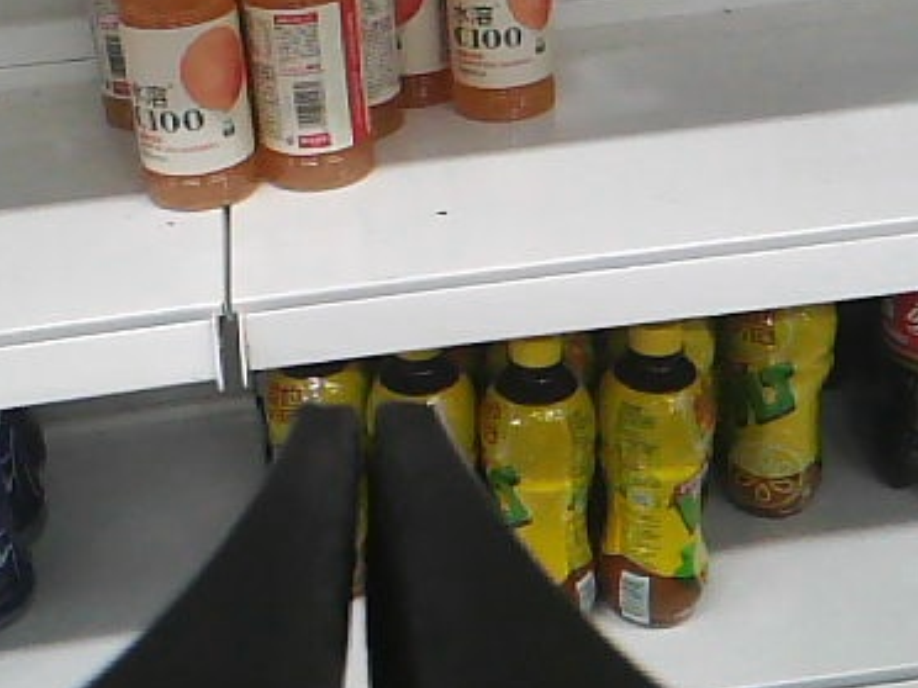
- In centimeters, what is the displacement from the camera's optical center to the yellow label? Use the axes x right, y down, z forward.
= (16.3, 13.6, 69.2)
